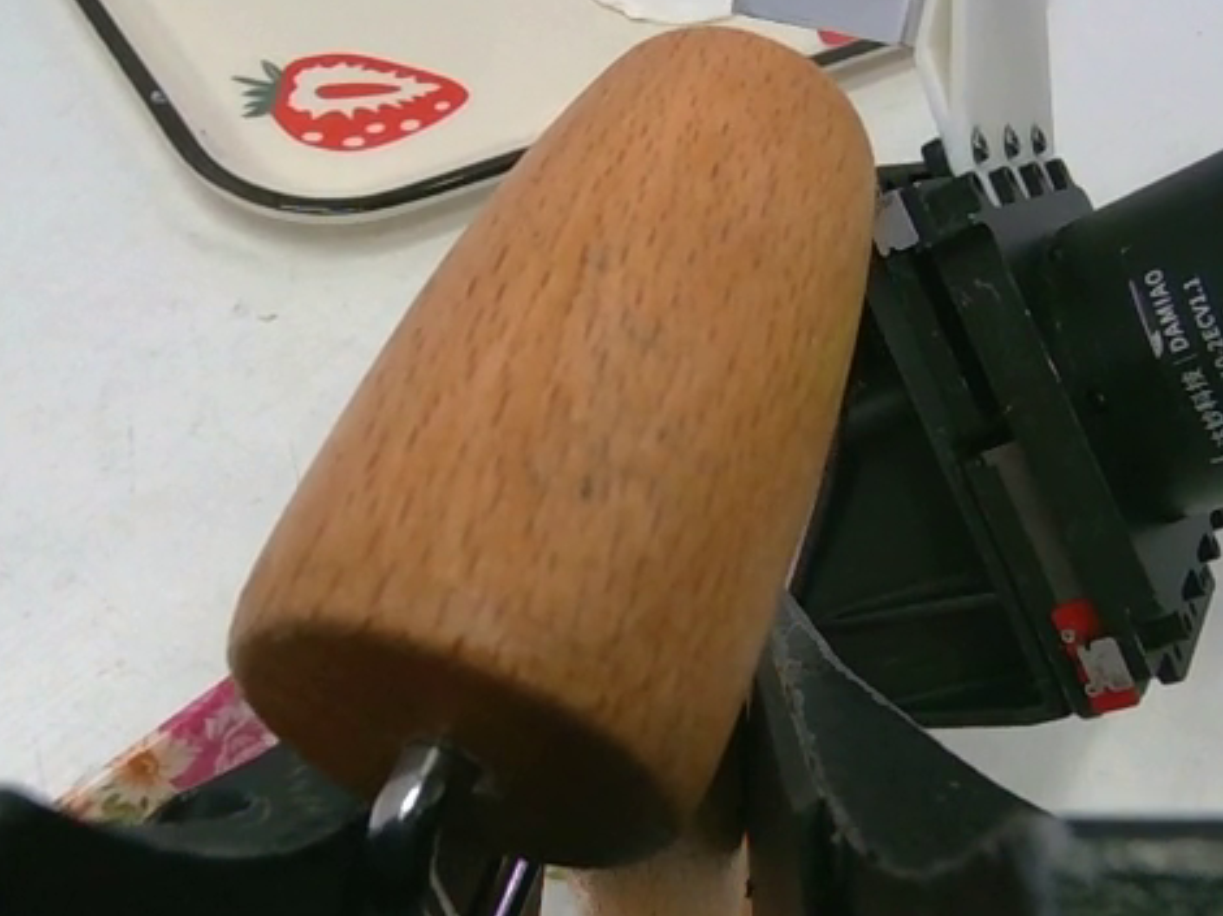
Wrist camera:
The span of the wooden roller from edge to edge is 3.2 centimeters.
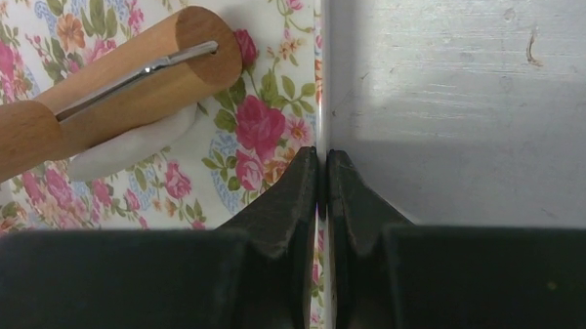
The span of the dough from edge to edge is 1.2 centimeters.
